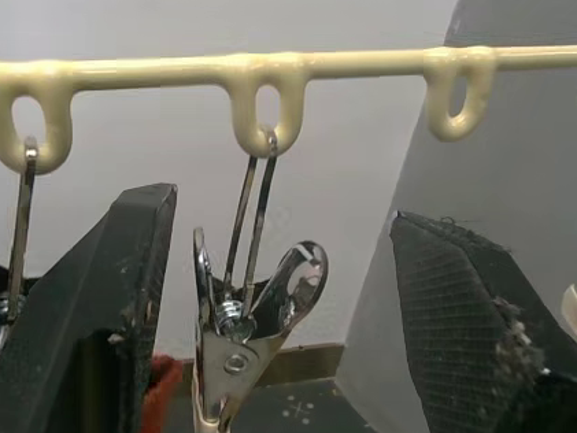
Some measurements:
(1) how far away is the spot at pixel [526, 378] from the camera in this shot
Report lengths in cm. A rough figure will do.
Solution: 7
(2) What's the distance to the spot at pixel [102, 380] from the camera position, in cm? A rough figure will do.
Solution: 7
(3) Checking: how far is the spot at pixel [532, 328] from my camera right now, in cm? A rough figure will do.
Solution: 7
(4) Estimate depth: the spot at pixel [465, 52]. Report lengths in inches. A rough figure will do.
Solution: 5
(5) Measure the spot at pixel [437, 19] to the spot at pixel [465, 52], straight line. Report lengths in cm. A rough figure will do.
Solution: 66
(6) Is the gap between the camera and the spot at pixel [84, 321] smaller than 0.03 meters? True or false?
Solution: false
